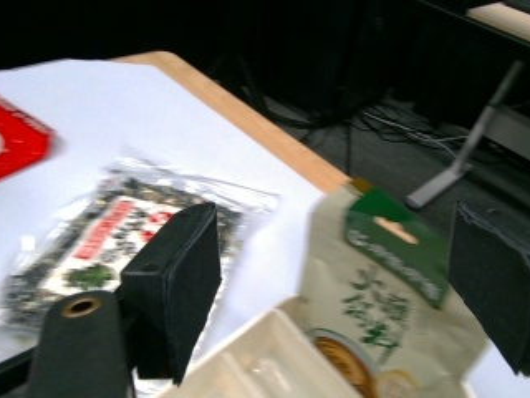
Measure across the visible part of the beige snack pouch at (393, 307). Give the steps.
Real size ≈ 12.7 cm
Endpoints: (311, 219), (461, 379)
Size in pixels = √((461 − 311)² + (379 − 219)²) = 219 px
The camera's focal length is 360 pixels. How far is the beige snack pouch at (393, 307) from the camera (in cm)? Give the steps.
Distance = focal length × real size / size in pixels = 360 × 12.7 / 219 = 20.9 cm
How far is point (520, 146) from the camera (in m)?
1.497
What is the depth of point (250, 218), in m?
0.387
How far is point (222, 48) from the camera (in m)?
1.553
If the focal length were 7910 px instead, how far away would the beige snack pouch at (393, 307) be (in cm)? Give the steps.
Distance = focal length × real size / size in pixels = 7910 × 12.7 / 219 = 458.7 cm
